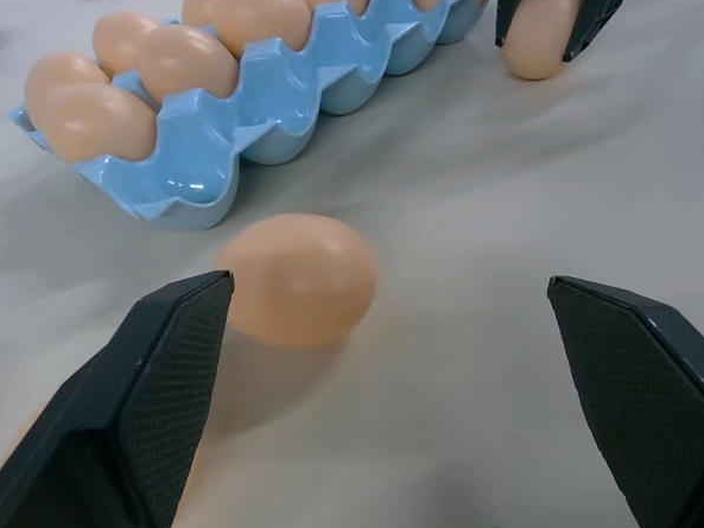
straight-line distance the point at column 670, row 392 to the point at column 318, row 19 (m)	0.215
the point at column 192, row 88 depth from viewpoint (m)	0.198
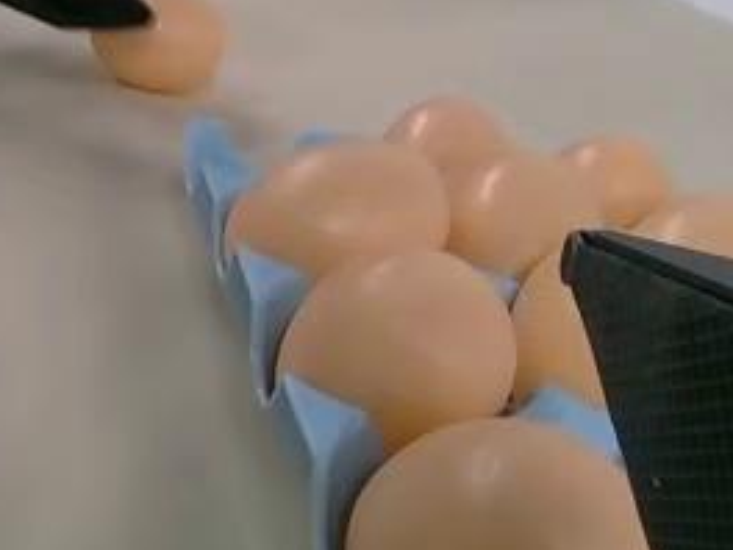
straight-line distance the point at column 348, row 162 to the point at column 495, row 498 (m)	0.103
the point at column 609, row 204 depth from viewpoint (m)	0.310
